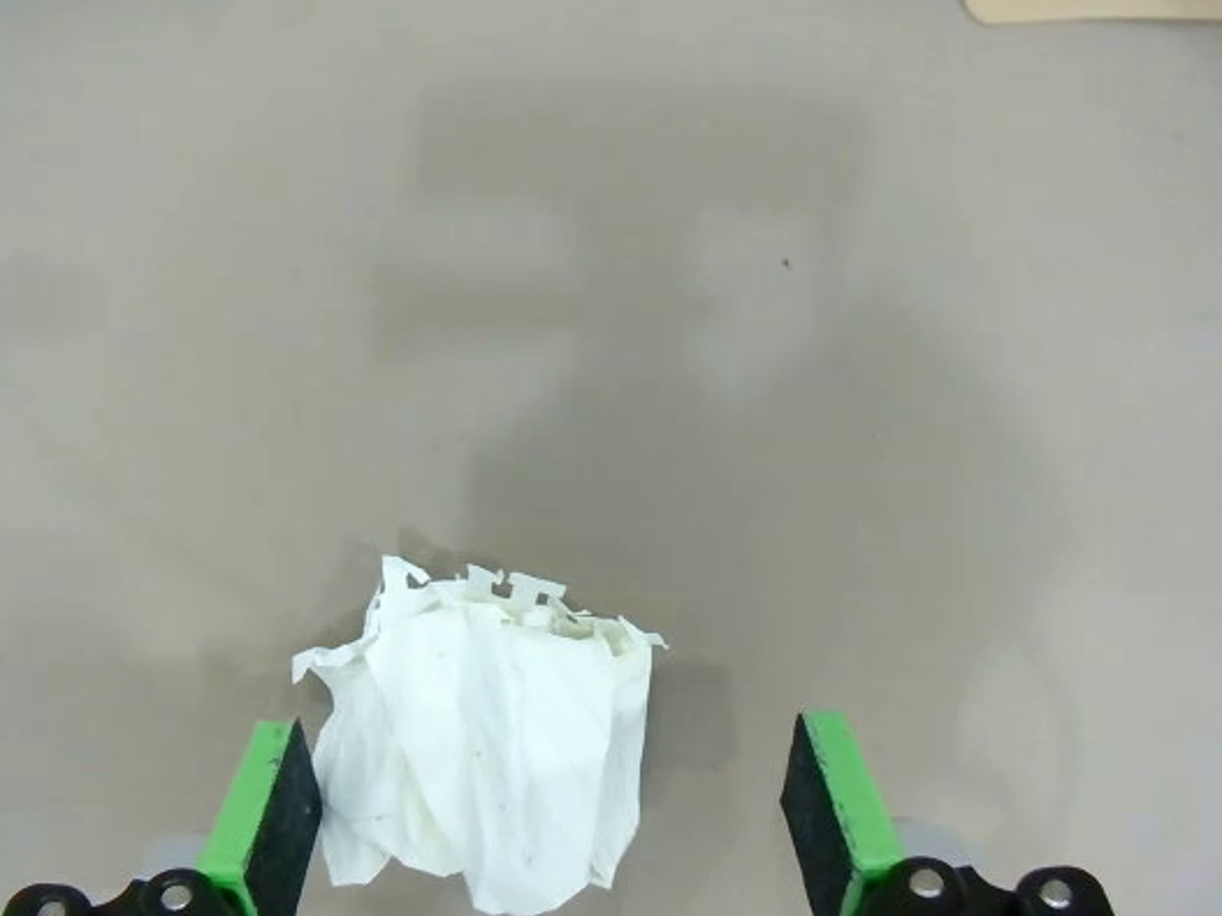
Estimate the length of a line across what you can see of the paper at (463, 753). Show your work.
Actual size ≈ 5.5 cm
Opposite edges: (447, 876), (488, 570)
Apparent size = √((488 − 447)² + (876 − 570)²) = 309 px
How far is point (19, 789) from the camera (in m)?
0.173
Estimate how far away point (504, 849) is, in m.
0.132
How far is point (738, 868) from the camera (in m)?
0.166
